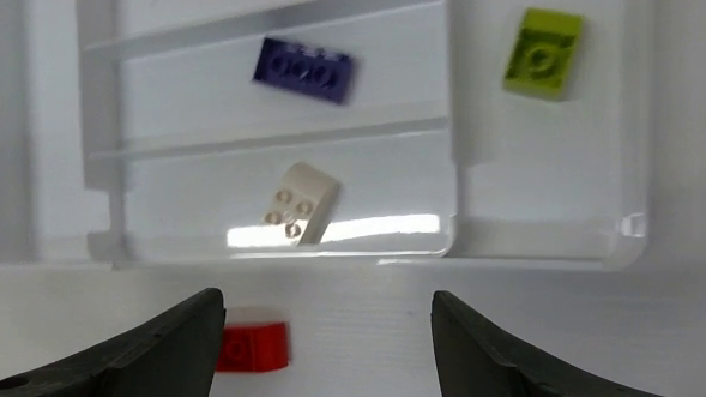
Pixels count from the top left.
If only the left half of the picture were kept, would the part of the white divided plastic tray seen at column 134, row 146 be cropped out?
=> no
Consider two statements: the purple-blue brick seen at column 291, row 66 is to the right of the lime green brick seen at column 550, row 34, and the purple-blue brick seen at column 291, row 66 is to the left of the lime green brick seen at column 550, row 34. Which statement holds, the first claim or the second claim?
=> the second claim
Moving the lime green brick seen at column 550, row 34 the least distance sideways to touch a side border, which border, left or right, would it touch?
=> right
